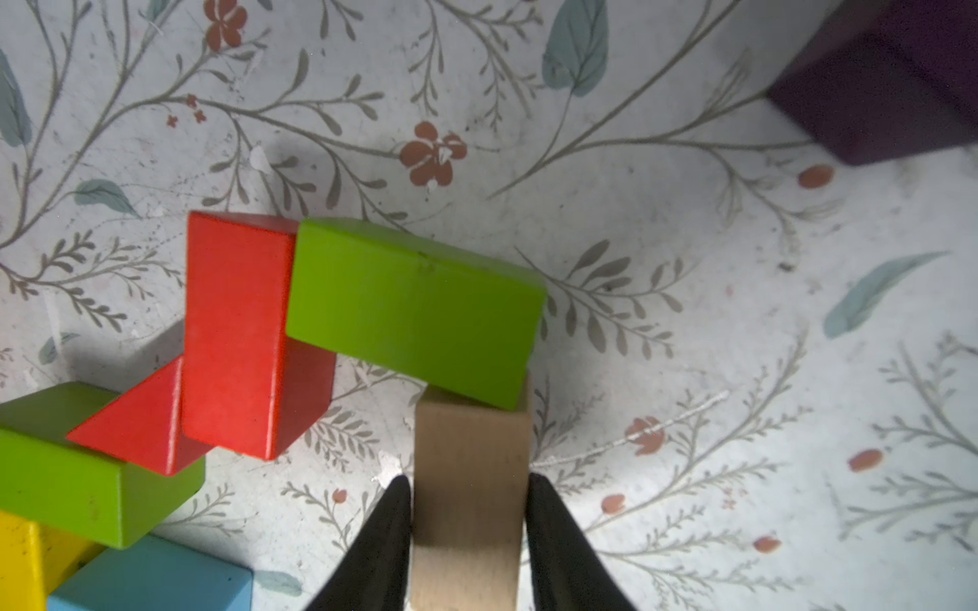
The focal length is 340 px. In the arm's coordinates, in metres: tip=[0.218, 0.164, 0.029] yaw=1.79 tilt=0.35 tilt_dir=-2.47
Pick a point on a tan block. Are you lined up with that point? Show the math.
Tan block: pixel (471, 476)
Where the gripper would land: (475, 494)
Gap right in the picture: about 0.001 m
Gap up in the picture: about 0.012 m
Picture right, in the arm's axes = (cos(yaw), sin(yaw)) = (cos(1.79), sin(1.79)) = (-0.217, 0.976)
Picture up, in the arm's axes = (-sin(yaw), cos(yaw)) = (-0.976, -0.217)
Move = gap right * picture right + gap up * picture up = 0.001 * (-0.217, 0.976) + 0.012 * (-0.976, -0.217) = (-0.012, -0.002) m
Goal = tip + move = (0.218, 0.164) + (-0.012, -0.002) = (0.206, 0.162) m
Distance to move = sqrt((-0.012)^2 + (-0.002)^2) = 0.012 m
Lined up (within 0.02 m)? 0.012 < 0.02, so yes
